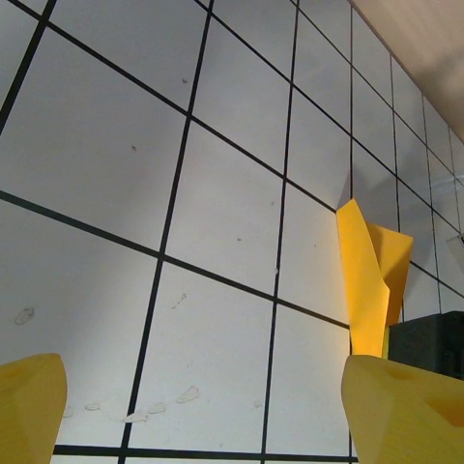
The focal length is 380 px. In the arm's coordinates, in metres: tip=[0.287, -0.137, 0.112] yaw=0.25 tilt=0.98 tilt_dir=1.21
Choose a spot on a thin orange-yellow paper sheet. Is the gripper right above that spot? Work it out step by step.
Thin orange-yellow paper sheet: pixel (371, 289)
Where the gripper would land: (50, 361)
Offset right in the picture ≈ 0.237 m
Offset up in the picture ≈ 0.051 m
Picture right, in the arm's axes = (cos(yaw), sin(yaw)) = (cos(0.25), sin(0.25)) = (0.969, 0.247)
Picture up, in the arm's axes = (-sin(yaw), cos(yaw)) = (-0.247, 0.969)
Move = offset right × picture right + offset up × picture up = 0.237 × (0.969, 0.247) + 0.051 × (-0.247, 0.969) = (0.217, 0.108) m
New position = tip + move = (0.287, -0.137) + (0.217, 0.108) = (0.504, -0.029) m
Distance to move = √(0.217² + 0.108²) = 0.242 m
Lined up (within 0.02 m)? 0.242 ≥ 0.02, so no
